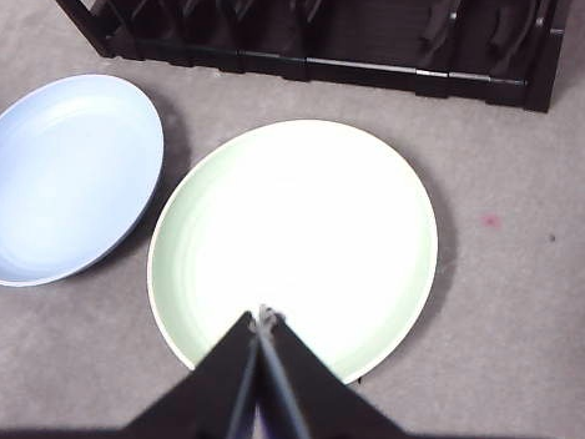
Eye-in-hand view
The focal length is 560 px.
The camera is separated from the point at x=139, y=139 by 475 mm.
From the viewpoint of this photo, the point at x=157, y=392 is 383 mm away.
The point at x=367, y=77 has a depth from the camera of 439 mm.
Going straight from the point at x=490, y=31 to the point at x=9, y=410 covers 450 mm.
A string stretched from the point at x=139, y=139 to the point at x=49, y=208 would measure 97 mm.
